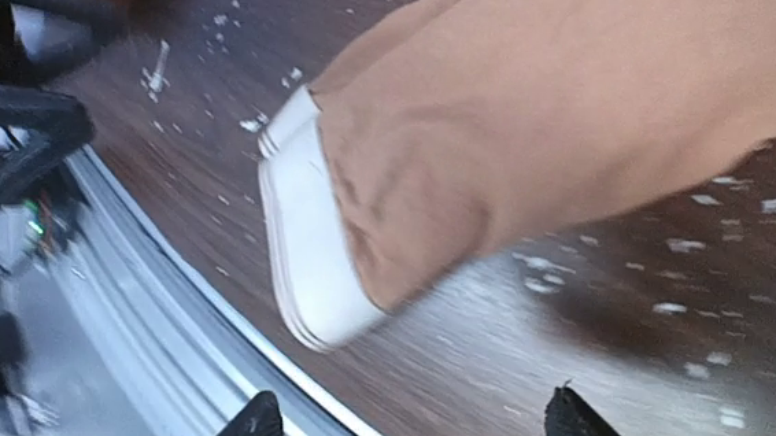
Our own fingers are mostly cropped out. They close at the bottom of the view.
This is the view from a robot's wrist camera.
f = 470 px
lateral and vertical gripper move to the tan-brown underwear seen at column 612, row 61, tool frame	right: 5.0cm, up: 6.9cm
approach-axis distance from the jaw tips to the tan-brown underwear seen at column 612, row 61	4.6cm
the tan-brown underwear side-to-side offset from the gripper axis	right: 5.0cm
